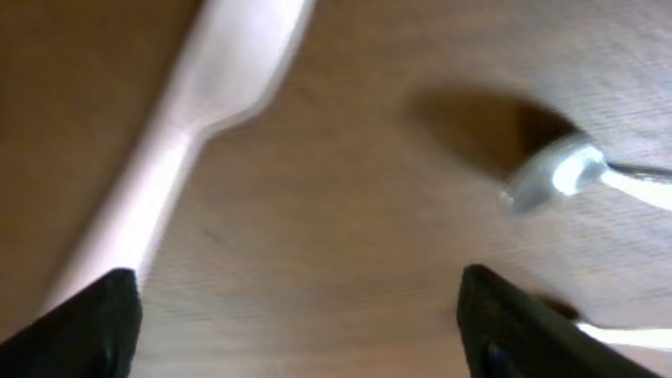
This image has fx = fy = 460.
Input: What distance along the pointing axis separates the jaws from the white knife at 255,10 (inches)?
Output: 2 inches
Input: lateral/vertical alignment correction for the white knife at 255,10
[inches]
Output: 0 inches left / 2 inches up
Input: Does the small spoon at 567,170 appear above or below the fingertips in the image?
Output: above
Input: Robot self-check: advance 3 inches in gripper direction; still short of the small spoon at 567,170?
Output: no
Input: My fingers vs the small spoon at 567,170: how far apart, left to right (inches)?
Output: 3 inches right
